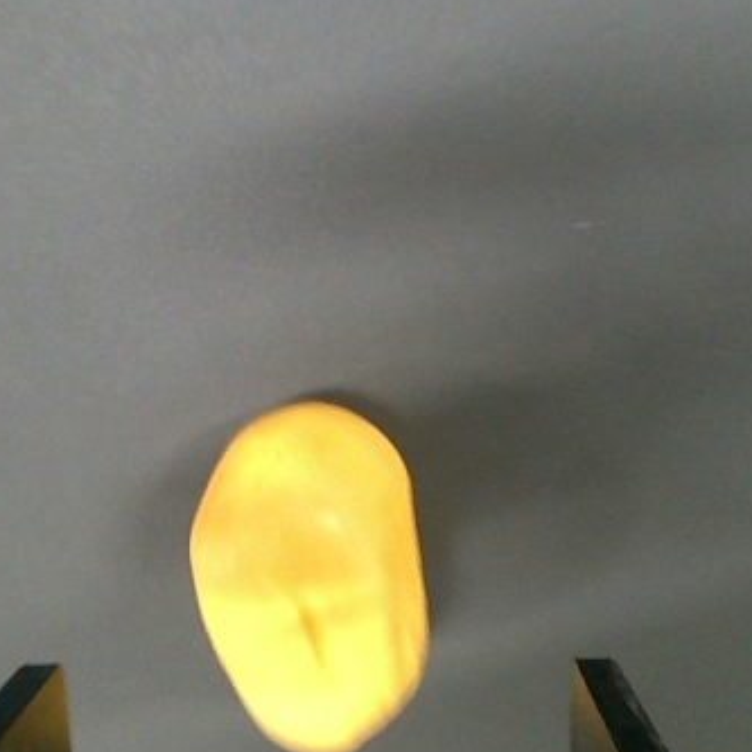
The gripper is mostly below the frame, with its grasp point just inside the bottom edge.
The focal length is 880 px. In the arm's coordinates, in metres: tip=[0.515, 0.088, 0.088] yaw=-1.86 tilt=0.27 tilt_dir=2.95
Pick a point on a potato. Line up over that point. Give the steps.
Potato: pixel (310, 576)
Going straight down, the gripper lands at: (327, 583)
Gap right in the picture ≈ -0.005 m
Gap up in the picture ≈ 0.002 m
Picture right, in the arm's axes = (cos(yaw), sin(yaw)) = (cos(-1.86), sin(-1.86)) = (-0.285, -0.958)
Picture up, in the arm's axes = (-sin(yaw), cos(yaw)) = (0.958, -0.285)
Move = gap right × picture right + gap up × picture up = -0.005 × (-0.285, -0.958) + 0.002 × (0.958, -0.285) = (0.003, 0.004) m
Goal = tip + move = (0.515, 0.088) + (0.003, 0.004) = (0.518, 0.092) m
Length of the move = √(0.003² + 0.004²) = 0.005 m
Already lined up (within 0.02 m)? 0.005 < 0.02, so yes
